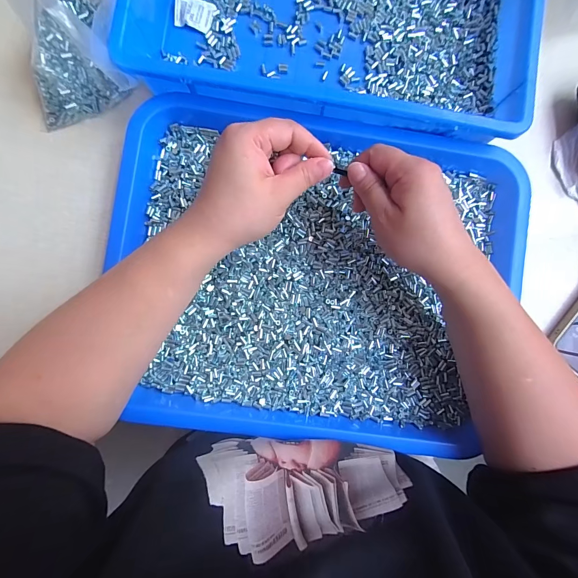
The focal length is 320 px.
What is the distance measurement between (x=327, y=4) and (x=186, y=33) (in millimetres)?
148

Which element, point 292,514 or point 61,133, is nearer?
point 292,514

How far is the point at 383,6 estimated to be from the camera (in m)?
0.340

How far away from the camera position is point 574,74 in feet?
1.124

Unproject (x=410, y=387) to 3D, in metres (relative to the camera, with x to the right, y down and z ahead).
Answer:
(0.122, 0.099, 0.315)

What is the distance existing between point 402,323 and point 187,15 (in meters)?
0.374

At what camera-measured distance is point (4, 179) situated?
0.335 meters

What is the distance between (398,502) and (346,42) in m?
0.424

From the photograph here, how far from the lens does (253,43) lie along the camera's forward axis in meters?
0.339

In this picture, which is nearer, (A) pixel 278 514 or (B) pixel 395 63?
(A) pixel 278 514

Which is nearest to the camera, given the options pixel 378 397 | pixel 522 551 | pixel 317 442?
pixel 522 551

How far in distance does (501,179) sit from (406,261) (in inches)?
6.80

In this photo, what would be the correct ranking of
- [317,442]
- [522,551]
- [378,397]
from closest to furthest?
1. [522,551]
2. [317,442]
3. [378,397]

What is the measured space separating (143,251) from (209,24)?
0.260 meters

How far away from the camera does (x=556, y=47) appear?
0.339 metres

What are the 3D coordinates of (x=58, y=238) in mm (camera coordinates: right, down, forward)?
(-228, -49, 334)

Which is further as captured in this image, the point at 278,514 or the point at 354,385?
the point at 354,385

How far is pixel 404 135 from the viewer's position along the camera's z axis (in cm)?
31.8

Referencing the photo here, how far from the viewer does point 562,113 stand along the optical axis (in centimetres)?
34.3

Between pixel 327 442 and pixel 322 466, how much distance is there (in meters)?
0.020

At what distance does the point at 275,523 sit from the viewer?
0.707 feet

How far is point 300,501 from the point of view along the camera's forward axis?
0.232 meters

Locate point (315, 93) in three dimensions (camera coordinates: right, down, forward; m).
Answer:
(0.029, -0.200, 0.335)
